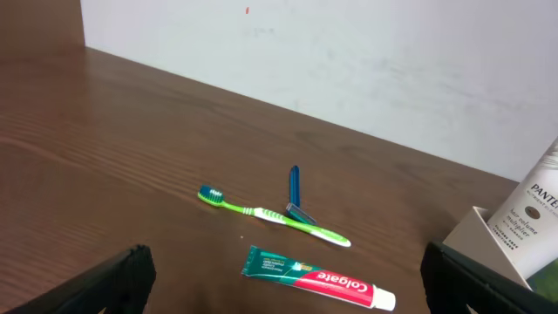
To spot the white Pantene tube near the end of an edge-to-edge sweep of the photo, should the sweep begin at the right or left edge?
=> left
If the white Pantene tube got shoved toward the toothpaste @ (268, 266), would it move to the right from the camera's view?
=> no
